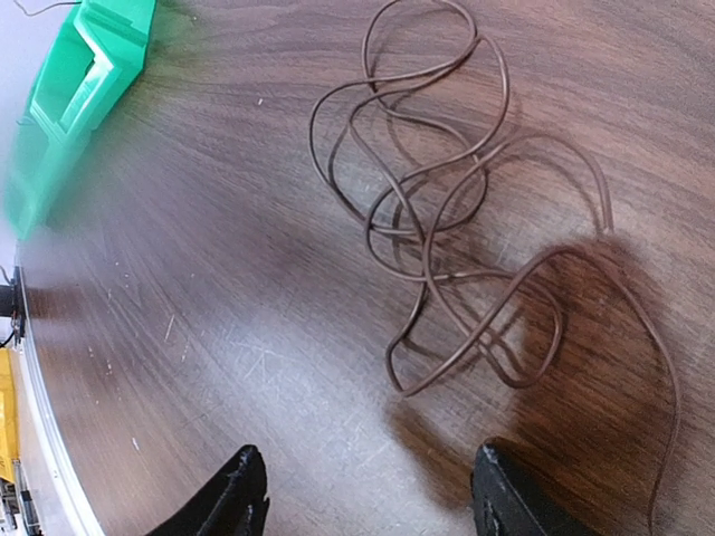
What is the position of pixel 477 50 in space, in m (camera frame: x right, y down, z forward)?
(0.038, -0.071, 0.108)

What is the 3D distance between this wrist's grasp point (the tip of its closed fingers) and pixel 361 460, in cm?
2.5

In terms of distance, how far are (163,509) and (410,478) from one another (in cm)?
18.0

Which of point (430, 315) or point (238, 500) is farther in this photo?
point (430, 315)

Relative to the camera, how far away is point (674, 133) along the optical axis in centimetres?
7.5

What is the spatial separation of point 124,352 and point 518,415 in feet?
0.771

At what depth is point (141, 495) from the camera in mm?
197

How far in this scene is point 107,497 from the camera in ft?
0.764

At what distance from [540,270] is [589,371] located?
30 mm

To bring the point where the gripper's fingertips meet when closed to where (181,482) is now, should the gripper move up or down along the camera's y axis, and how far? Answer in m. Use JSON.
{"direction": "down", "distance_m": 0.066}

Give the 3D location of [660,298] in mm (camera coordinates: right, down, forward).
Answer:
(75, 8, 75)

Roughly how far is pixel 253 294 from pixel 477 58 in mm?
121

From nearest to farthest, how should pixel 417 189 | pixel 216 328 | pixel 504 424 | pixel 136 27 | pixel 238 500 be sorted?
pixel 238 500 < pixel 504 424 < pixel 417 189 < pixel 216 328 < pixel 136 27

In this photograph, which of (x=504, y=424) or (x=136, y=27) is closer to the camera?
(x=504, y=424)

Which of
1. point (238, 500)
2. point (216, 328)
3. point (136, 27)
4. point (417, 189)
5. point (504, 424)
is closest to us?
point (238, 500)

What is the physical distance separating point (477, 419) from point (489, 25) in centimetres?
12.6

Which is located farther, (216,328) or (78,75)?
(78,75)

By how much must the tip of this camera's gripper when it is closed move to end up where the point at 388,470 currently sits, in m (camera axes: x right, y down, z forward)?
(0.006, 0.011, 0.017)

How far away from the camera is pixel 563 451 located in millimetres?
83

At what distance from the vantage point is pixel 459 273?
10.5 centimetres

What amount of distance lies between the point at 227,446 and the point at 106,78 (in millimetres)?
292

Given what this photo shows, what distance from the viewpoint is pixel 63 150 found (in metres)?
0.288

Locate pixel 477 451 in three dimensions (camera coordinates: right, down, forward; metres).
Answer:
(0.032, 0.053, 0.095)

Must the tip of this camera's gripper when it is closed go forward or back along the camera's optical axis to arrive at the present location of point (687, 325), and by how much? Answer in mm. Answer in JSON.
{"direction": "back", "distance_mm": 22}

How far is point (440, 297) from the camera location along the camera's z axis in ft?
0.349

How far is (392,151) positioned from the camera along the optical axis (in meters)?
0.121

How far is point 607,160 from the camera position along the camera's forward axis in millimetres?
85
